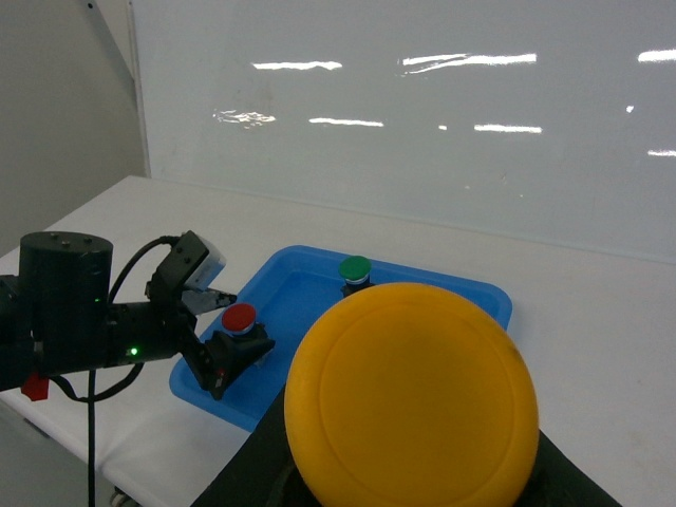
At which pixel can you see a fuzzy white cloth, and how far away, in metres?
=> This image doesn't seem to have a fuzzy white cloth in it.
